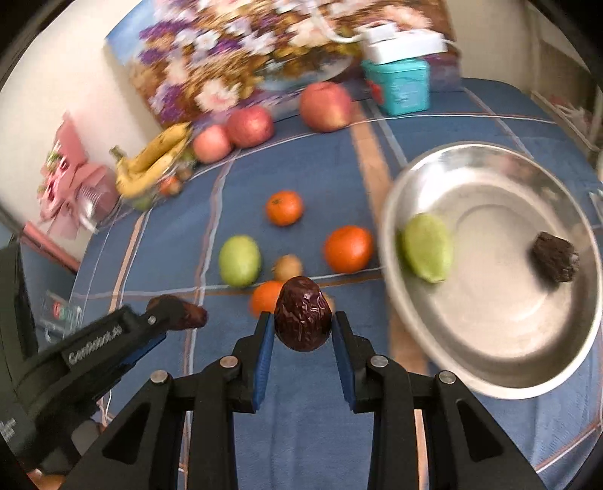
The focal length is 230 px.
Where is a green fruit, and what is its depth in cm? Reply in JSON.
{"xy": [239, 261], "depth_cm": 20.4}
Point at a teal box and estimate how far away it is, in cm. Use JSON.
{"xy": [398, 85], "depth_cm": 22.5}
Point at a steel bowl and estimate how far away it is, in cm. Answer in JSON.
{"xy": [488, 193], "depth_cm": 17.1}
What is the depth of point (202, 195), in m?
0.33
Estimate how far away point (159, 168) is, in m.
0.33
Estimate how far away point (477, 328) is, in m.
0.13
